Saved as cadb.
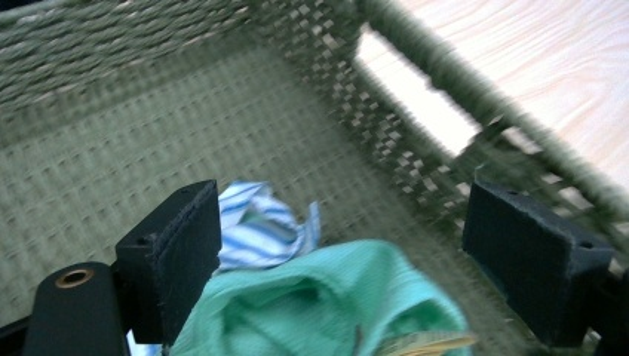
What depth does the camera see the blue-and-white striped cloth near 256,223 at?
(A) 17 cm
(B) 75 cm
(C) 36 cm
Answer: A
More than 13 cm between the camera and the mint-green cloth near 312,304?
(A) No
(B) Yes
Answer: B
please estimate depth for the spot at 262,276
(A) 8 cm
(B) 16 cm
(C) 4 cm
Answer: B
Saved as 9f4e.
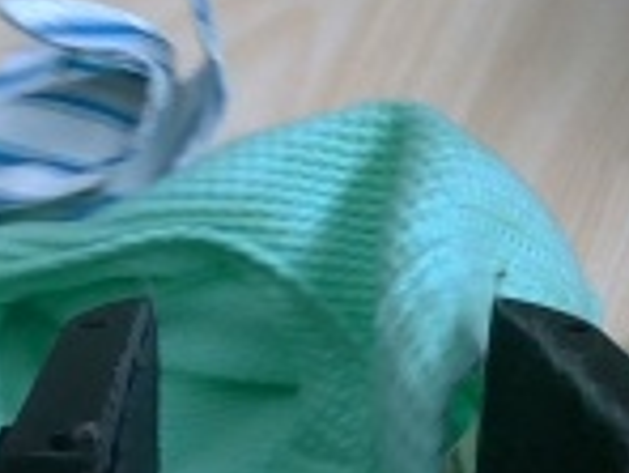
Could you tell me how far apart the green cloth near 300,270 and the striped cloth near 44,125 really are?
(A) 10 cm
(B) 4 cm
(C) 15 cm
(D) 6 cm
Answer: A
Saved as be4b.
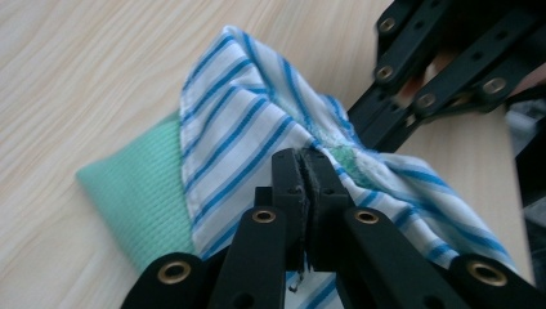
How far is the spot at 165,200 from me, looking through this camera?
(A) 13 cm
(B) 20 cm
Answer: A
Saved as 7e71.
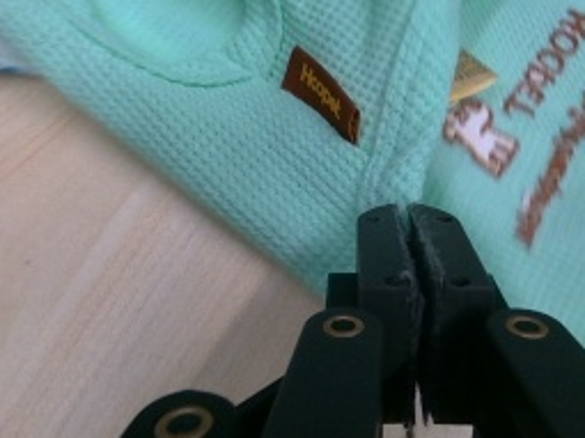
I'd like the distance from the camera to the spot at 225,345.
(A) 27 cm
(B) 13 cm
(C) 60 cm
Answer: B
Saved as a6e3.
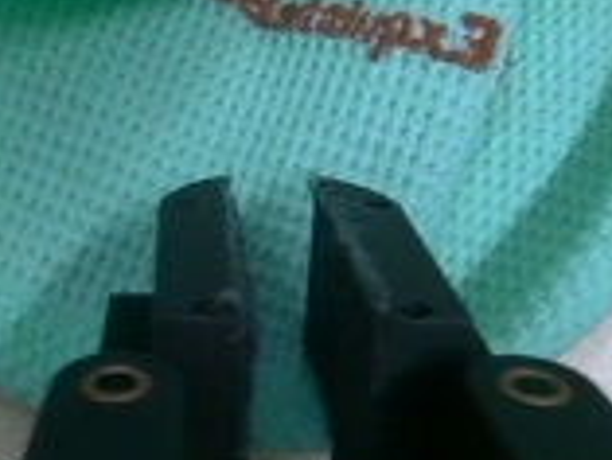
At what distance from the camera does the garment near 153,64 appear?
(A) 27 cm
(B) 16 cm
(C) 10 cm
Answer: C
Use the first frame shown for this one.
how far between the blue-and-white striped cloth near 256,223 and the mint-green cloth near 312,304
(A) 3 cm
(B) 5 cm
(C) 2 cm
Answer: B
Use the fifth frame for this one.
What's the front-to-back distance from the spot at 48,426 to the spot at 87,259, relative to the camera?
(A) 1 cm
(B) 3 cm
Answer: B
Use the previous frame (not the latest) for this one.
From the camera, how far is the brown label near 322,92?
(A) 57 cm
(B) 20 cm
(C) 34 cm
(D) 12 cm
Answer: D
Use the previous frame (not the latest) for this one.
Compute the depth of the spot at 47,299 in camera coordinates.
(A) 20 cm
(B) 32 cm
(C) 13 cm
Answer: C
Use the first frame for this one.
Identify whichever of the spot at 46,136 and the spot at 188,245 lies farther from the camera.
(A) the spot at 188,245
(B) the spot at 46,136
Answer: B
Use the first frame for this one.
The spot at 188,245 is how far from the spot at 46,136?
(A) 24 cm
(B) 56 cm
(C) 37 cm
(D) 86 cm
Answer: A
